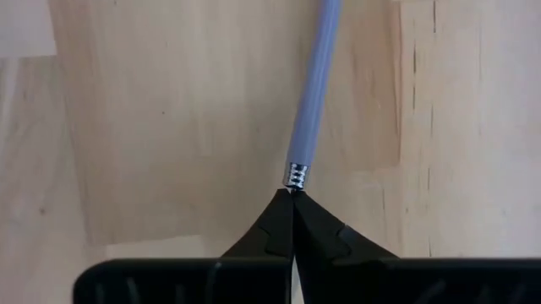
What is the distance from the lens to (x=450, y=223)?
0.13 m

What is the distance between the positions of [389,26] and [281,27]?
1.88 inches

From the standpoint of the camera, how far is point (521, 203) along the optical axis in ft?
0.44

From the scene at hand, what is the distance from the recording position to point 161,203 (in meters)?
0.12

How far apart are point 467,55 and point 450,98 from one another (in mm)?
21

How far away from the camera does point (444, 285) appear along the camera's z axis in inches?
1.41

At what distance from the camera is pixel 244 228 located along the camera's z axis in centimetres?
12.1

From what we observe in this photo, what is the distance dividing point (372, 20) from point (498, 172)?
0.10m

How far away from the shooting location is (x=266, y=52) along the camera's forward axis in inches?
4.52

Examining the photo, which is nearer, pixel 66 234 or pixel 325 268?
pixel 325 268

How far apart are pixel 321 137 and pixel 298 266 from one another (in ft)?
0.18

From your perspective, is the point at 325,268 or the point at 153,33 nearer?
the point at 325,268

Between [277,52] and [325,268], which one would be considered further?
[277,52]

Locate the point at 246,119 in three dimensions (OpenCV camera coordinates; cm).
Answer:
(-0.9, -1.4, 11.6)

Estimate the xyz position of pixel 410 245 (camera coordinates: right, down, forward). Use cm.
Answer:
(6.7, 4.4, 12.9)

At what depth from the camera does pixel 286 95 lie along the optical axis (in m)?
0.12

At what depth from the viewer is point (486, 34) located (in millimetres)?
123

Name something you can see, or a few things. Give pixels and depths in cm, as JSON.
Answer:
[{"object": "lilac-handled spoon", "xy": [312, 94], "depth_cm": 10.5}]
